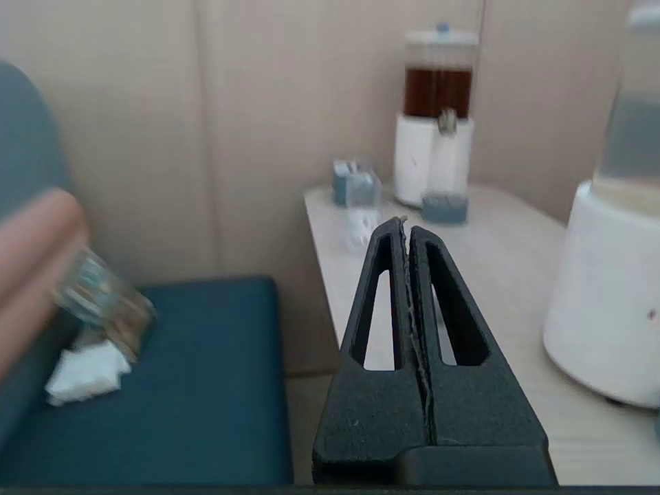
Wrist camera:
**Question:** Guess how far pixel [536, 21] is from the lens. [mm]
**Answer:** 1381 millimeters

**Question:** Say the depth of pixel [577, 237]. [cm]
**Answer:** 53.0 centimeters

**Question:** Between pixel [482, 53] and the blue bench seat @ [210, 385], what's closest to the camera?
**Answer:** the blue bench seat @ [210, 385]

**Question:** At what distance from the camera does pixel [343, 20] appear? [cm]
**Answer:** 130.1 centimeters

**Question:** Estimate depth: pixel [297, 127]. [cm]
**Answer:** 140.0 centimeters

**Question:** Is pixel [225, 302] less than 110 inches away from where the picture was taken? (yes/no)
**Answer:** yes

